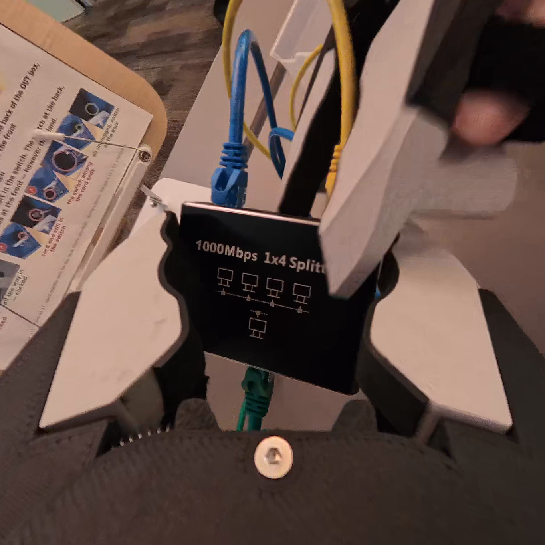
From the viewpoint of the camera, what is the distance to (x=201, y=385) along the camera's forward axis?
38.9 centimetres

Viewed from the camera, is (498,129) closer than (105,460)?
No

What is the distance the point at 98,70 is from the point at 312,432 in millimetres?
378

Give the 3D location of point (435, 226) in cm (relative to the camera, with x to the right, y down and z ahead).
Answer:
(15.6, -4.6, 29.5)

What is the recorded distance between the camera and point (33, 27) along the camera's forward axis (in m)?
0.268

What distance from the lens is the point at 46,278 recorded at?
0.319 meters

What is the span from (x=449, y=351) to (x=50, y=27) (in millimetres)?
398

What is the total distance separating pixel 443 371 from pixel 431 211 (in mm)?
46

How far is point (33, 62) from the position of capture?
0.901 feet

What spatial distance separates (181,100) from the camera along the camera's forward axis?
1828 mm

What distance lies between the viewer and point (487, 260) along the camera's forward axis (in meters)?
0.268

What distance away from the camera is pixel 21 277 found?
31.1cm

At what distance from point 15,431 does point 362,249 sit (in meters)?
0.083

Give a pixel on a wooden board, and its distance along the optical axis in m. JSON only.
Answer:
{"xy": [145, 99], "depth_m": 0.326}

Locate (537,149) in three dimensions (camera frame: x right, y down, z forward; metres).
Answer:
(0.234, -0.110, 0.261)

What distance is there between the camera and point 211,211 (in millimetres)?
122

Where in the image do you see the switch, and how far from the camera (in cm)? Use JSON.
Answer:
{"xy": [265, 298], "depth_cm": 12.7}
